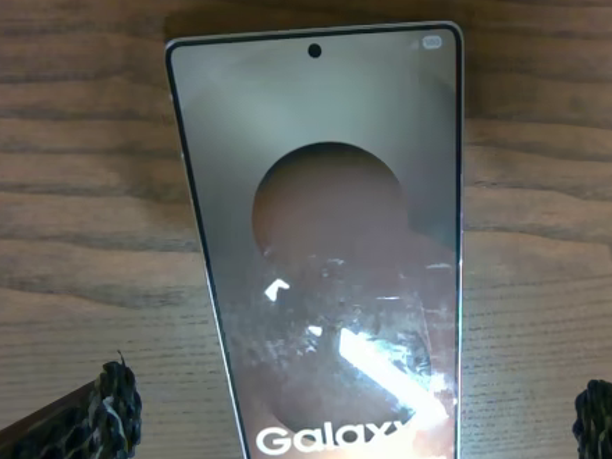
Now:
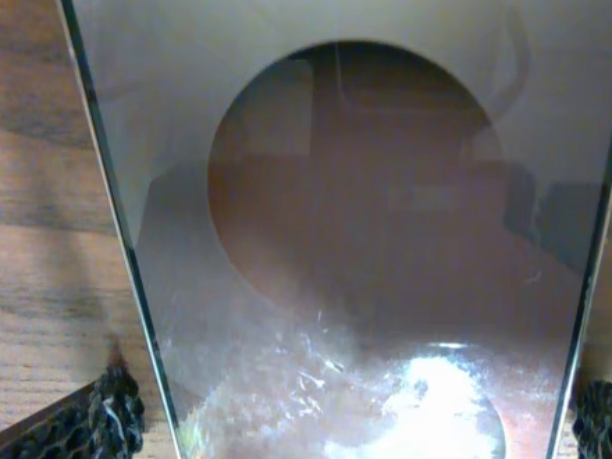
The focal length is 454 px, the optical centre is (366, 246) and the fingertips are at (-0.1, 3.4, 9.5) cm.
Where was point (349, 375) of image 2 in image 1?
[334, 322]
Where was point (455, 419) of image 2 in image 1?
[397, 345]
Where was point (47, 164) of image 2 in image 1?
[153, 214]
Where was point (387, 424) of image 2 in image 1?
[357, 353]
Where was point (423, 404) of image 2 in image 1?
[378, 337]
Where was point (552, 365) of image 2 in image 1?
[448, 305]
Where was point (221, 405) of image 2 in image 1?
[256, 353]
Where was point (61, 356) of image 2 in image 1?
[152, 333]
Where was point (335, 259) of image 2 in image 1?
[320, 255]
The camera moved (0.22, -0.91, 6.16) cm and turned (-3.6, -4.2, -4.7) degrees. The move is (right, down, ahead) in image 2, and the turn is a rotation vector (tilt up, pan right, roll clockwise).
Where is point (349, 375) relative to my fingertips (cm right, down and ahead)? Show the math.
Same point in image 1: (334, 322)
Lens distortion: small
Without the rotation = (334, 322) rotated by (3.6, 4.2, 4.7) degrees = (363, 291)
Shift in y = 291 - 375 = -84 px
Pixels from centre = 291 - 246 = 45 px
Depth = (focal length × move down - pixels from centre × move ahead) / shift = (454 × (-0.91) - 45 × 6.16) / (-84) = (-413.14 - 277.2) / (-84) = -690.34 / (-84) = 8.2 cm
Right of the camera = (x - centre x) × depth / focal length = (349 - 366) × 8.2 / 454 = -0.3 cm
Down from the camera = (y - centre y) × depth / focal length = (375 - 246) × 8.2 / 454 = 2.3 cm
Offset = (right, down, depth) - fingertips = (-0.3, 2.3, 8.2) - (-0.1, 3.4, 9.5) = (-0.2, -1.1, -1.3) cm
Would the fingertips close on that exact spot? maybe
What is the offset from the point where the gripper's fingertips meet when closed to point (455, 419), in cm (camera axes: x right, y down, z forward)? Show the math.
Same point in image 1: (397, 345)
Lens distortion: small
Without the rotation = (397, 345) rotated by (3.6, 4.2, 4.7) degrees = (423, 320)
Shift in y = 320 - 419 = -99 px
Pixels from centre = 320 - 246 = 74 px
Depth = (focal length × move down - pixels from centre × move ahead) / shift = (454 × (-0.91) - 74 × 6.16) / (-99) = (-413.14 - 455.84) / (-99) = -868.98 / (-99) = 8.8 cm
Right of the camera = (x - centre x) × depth / focal length = (455 - 366) × 8.8 / 454 = 1.7 cm
Down from the camera = (y - centre y) × depth / focal length = (419 - 246) × 8.8 / 454 = 3.4 cm
Offset = (right, down, depth) - fingertips = (1.7, 3.4, 8.8) - (-0.1, 3.4, 9.5) = (1.8, 0.0, -0.7) cm
Would the fingertips close on that exact spot? yes
